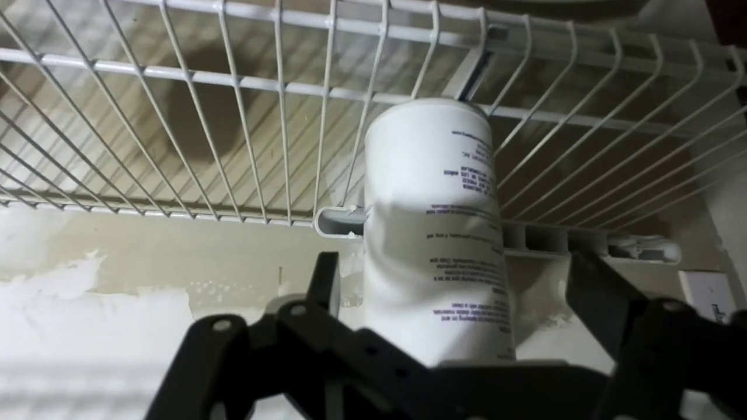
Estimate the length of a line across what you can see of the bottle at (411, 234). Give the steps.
Physical size ~ 7.6 cm
Edge pixels: (363, 238), (501, 228)
Size in the image = sqrt((501 - 363)**2 + (238 - 228)**2) = 138 px
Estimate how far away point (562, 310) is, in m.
0.511
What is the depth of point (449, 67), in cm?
23.4
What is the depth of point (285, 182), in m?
0.373
